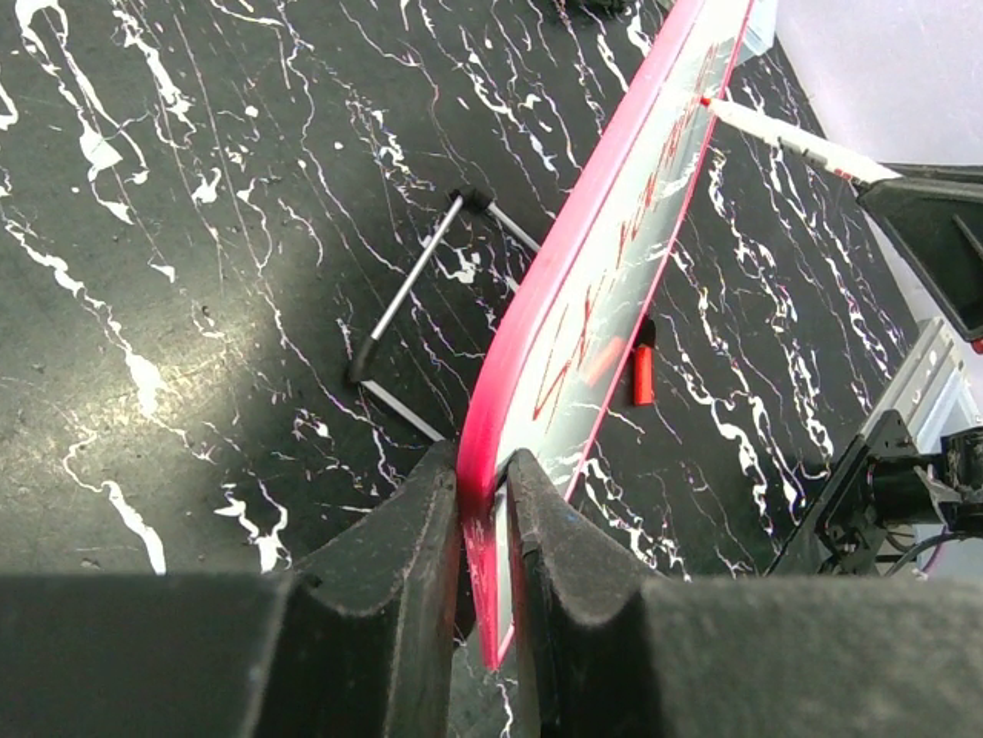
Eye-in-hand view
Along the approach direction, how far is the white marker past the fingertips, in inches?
6.7

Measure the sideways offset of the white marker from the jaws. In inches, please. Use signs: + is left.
-5.0

